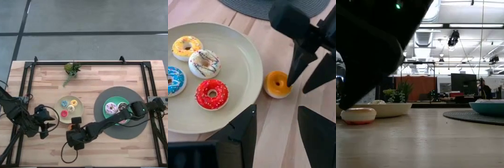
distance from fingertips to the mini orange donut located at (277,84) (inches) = 6.0
